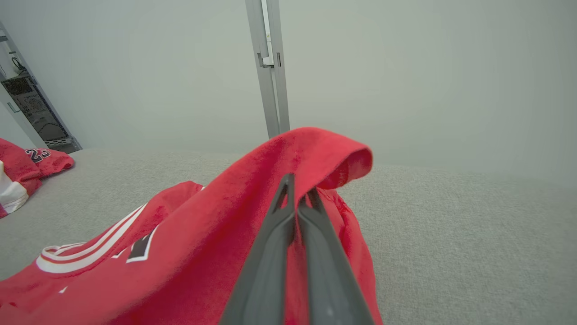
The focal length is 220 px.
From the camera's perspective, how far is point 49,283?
0.708 feet

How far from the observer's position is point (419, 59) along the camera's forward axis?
50.7 cm

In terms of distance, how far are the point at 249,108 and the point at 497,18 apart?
61.6 cm

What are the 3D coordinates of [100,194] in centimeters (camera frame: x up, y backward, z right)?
(-5.3, -35.5, -30.6)

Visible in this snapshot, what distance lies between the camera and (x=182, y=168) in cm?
40.6

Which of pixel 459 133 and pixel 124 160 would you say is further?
pixel 459 133

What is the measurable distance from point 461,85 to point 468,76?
0.02 meters

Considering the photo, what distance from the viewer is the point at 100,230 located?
28.9 cm

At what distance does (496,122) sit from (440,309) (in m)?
0.56

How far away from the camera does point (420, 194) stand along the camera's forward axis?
0.30 metres

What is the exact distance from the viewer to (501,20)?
43.0 centimetres

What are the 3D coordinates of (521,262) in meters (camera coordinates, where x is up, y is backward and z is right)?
(-0.101, -0.213, 0.234)

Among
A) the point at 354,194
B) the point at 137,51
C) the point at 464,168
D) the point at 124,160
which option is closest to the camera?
the point at 354,194

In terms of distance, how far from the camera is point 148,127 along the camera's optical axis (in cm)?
84.2

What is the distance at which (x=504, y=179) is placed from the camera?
0.32m

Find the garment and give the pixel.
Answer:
[216, 243]

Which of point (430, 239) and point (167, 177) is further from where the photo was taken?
point (167, 177)

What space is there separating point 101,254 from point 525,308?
0.40 meters
